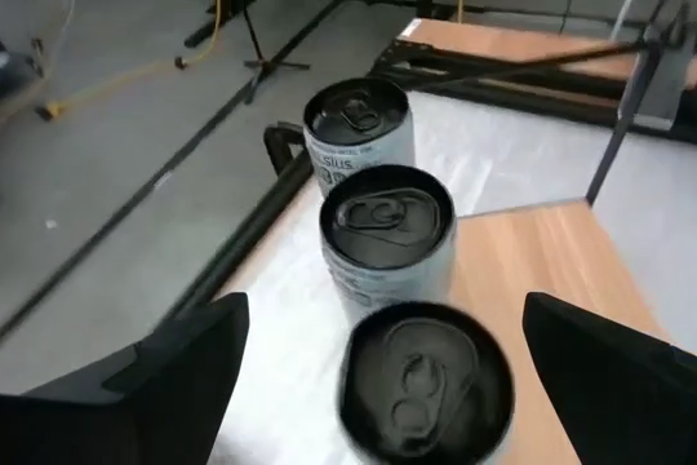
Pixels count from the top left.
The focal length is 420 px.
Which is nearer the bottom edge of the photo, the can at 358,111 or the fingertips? the fingertips
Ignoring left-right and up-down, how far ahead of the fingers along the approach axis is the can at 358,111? 4.8 in
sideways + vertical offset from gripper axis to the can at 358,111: left by 0.1 in and up by 1.7 in
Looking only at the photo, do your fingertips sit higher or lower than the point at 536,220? lower
